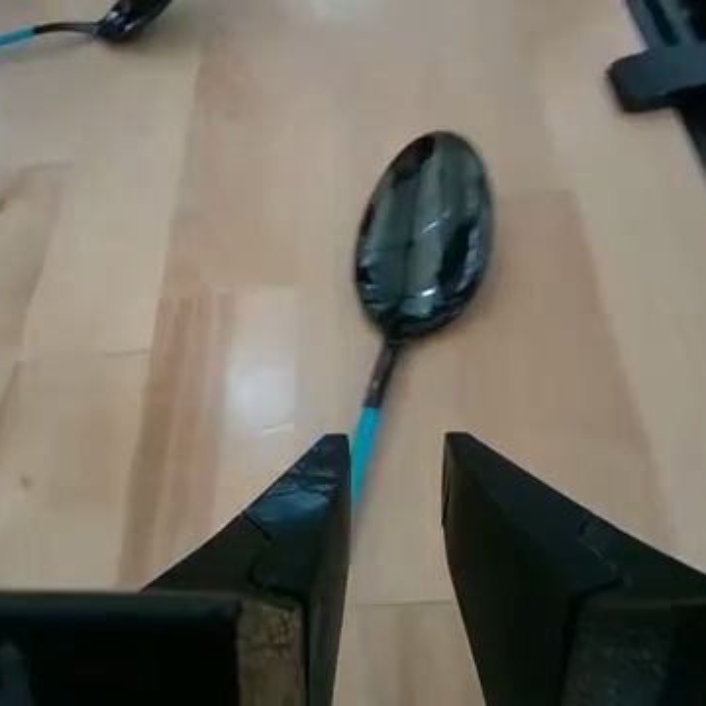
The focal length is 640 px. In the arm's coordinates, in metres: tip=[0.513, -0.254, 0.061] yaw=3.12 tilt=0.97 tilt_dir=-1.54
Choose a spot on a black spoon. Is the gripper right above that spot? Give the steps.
Black spoon: at (422, 232)
Going straight down, the gripper lands at: (393, 572)
Offset right in the image ≈ 0.014 m
Offset up in the image ≈ 0.088 m
Image right, in the arm's axes = (cos(yaw), sin(yaw)) = (cos(3.12), sin(3.12)) = (-1.000, 0.022)
Image up, in the arm's axes = (-sin(yaw), cos(yaw)) = (-0.022, -1.000)
Move = offset right * image right + offset up * image up = 0.014 * (-1.000, 0.022) + 0.088 * (-0.022, -1.000) = (-0.016, -0.088) m
New position = tip + move = (0.513, -0.254) + (-0.016, -0.088) = (0.497, -0.342) m
Distance to move = sqrt((-0.016)^2 + (-0.088)^2) = 0.089 m
Lined up (within 0.02 m)? 0.089 >= 0.02, so no
